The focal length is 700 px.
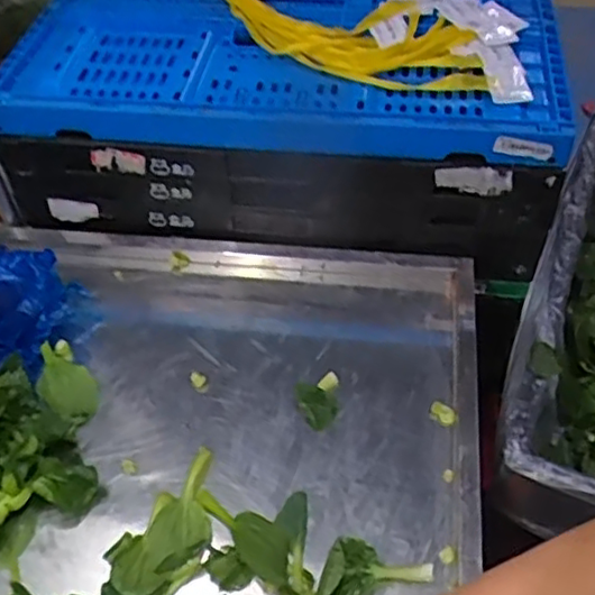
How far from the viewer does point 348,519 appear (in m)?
0.601

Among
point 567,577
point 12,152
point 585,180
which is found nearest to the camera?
point 567,577

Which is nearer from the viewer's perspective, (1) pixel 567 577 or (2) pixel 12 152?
(1) pixel 567 577

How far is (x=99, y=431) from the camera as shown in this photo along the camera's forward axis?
0.670 m

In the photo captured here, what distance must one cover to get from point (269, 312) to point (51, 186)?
0.289 m

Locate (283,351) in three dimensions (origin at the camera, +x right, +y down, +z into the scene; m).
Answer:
(-0.014, 0.054, 0.699)

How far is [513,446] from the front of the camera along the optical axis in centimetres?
63.1

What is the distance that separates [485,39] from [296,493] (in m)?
0.460

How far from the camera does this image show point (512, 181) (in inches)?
25.65

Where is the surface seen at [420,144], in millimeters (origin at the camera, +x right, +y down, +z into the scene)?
(113, -141, 639)

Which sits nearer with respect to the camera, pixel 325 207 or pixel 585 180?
pixel 325 207

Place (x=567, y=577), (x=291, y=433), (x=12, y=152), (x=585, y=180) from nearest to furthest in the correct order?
(x=567, y=577) < (x=291, y=433) < (x=12, y=152) < (x=585, y=180)

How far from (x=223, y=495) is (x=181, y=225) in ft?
0.983

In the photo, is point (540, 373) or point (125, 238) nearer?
point (540, 373)

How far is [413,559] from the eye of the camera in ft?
1.903

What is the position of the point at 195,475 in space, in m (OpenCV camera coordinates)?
(-0.089, 0.155, 0.622)

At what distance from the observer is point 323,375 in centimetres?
67.2

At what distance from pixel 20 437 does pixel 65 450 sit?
4.2 cm

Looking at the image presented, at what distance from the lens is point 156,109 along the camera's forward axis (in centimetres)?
66.8

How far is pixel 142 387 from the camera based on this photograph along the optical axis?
0.682 m

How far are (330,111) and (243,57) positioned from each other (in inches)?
5.48

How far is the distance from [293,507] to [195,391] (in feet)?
0.491

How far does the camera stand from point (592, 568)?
1.225 feet
